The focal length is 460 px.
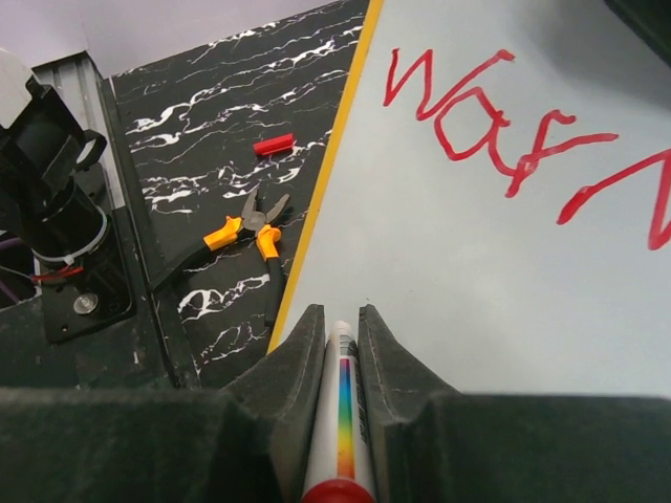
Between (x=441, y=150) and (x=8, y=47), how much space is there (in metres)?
0.613

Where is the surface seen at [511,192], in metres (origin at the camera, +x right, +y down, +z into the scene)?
(0.071, -0.024, 0.180)

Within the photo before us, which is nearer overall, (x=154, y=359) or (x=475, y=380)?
(x=475, y=380)

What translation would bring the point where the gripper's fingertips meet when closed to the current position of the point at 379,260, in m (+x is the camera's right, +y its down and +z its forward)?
(0.019, -0.016, 0.073)

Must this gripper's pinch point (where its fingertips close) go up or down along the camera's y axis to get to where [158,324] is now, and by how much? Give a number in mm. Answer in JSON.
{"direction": "down", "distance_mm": 37}

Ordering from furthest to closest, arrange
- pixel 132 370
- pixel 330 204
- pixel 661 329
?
pixel 132 370
pixel 330 204
pixel 661 329

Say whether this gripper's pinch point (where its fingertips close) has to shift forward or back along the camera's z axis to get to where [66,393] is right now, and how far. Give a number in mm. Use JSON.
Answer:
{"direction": "back", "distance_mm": 114}

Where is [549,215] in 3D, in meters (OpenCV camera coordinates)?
(0.083, -0.014, 0.173)

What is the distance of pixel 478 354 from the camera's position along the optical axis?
196 millimetres

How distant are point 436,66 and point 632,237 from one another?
0.102m

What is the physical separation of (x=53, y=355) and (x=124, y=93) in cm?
33.8

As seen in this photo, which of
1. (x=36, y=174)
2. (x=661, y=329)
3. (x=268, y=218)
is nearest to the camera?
(x=661, y=329)

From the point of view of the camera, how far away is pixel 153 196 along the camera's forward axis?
44.6 cm

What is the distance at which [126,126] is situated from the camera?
0.514 metres

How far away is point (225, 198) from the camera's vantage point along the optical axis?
0.435 metres

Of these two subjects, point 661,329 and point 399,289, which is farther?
point 399,289

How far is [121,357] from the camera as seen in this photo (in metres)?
0.352

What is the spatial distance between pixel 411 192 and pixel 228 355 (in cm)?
20.6

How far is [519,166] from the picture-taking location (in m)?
0.176

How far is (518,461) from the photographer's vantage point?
3.1 cm

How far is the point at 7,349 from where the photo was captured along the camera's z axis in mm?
363

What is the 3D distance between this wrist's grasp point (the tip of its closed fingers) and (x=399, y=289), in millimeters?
74

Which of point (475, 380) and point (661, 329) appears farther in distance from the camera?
point (475, 380)

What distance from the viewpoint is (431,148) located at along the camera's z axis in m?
0.197

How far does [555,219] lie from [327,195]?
0.108 metres

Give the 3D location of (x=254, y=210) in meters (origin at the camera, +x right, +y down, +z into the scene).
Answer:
(-0.072, -0.037, 0.409)

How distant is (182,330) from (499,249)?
0.262 metres
